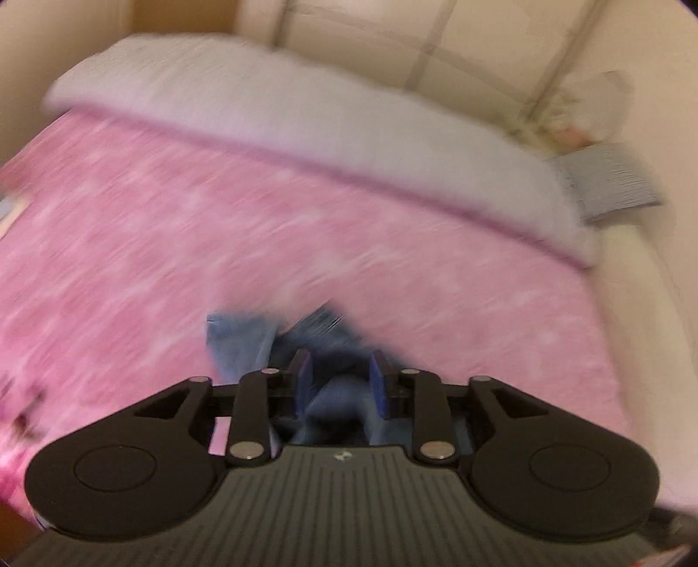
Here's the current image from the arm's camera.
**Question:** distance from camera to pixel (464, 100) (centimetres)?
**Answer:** 176.5 centimetres

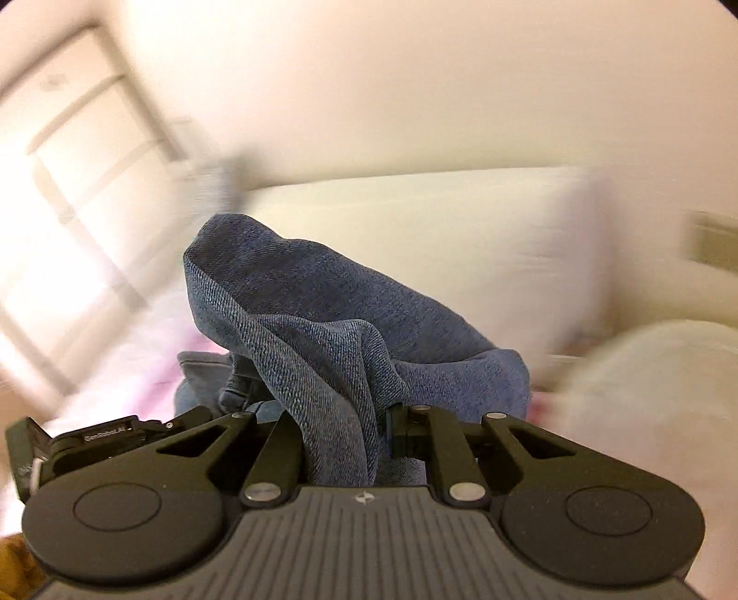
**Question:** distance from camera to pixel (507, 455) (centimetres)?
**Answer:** 6.9 centimetres

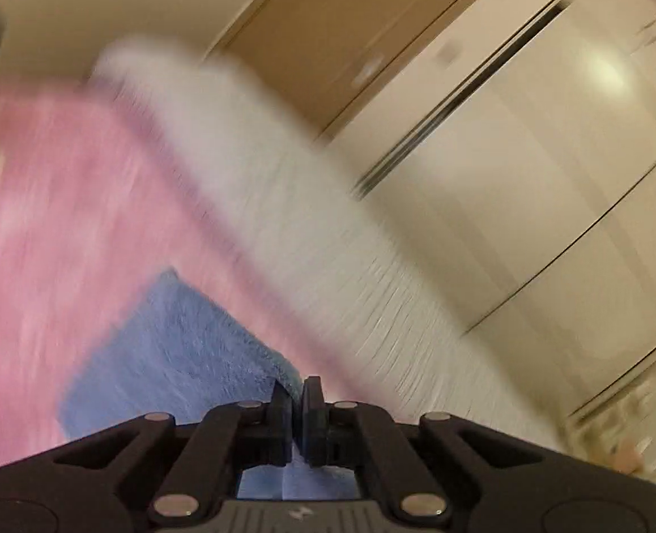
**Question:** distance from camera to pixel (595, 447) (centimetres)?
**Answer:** 160.7 centimetres

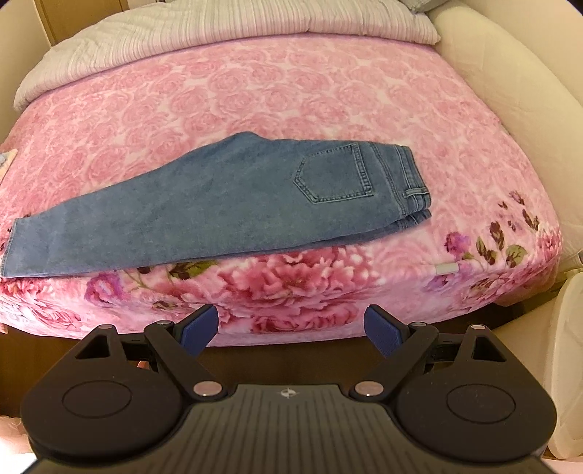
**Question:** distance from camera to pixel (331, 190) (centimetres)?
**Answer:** 44.3 centimetres

